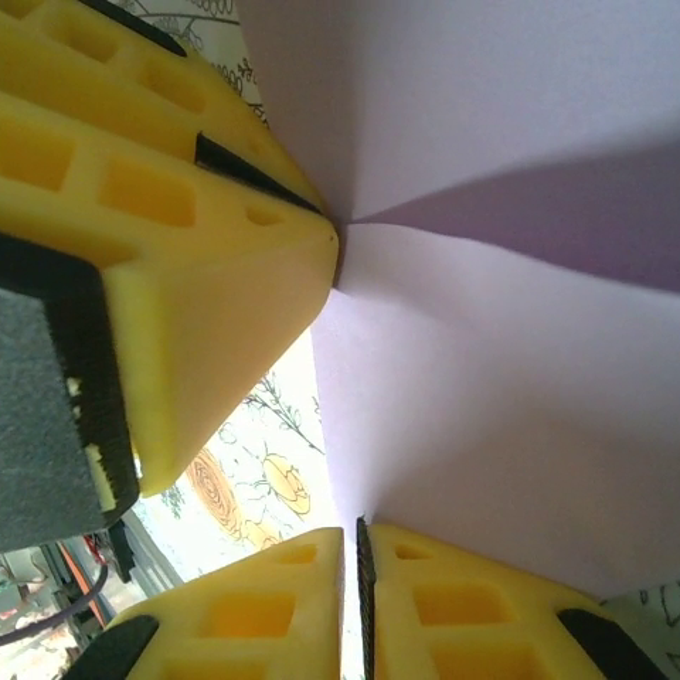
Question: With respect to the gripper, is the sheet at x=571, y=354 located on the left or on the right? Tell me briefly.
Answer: The sheet at x=571, y=354? right.

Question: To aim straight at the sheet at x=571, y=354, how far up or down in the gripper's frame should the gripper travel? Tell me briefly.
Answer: 1.8 in up in the tool frame.

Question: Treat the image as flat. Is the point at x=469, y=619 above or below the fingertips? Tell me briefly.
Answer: In the image, the point at x=469, y=619 is below the fingertips.

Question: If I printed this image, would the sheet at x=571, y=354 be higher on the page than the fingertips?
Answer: Yes.

